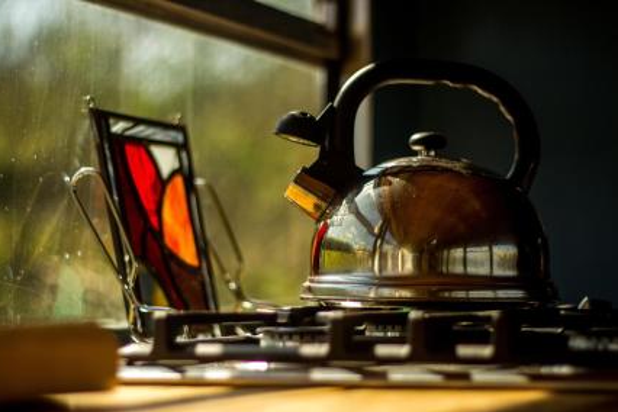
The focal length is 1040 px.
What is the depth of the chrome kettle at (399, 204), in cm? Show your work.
Edges: (275, 133), (539, 133)
Real span ≈ 23.2 cm
Span in pixels = 539 − 275 = 264 px
Distance = focal length × real span ÷ span in pixels = 1040 × 23.2 ÷ 264 = 91.4 cm
